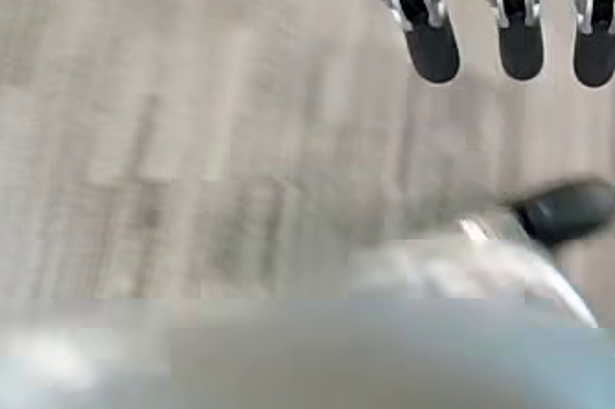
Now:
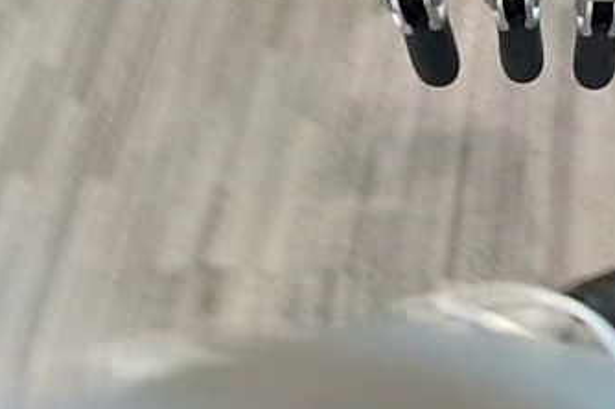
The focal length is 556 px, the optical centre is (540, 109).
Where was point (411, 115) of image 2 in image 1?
[355, 28]
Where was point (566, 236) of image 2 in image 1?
[519, 147]
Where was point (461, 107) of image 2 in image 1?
hidden
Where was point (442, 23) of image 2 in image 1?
on the gripper
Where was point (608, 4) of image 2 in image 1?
on the gripper
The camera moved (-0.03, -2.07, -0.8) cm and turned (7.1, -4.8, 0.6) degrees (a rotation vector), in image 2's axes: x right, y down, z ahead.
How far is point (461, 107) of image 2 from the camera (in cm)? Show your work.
Same point in image 1: hidden, so can't triangulate
Depth ≈ 62.7 cm
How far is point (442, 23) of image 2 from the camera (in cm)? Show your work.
Same point in image 1: it moves with the camera, so can't triangulate
Depth ≈ 15.1 cm
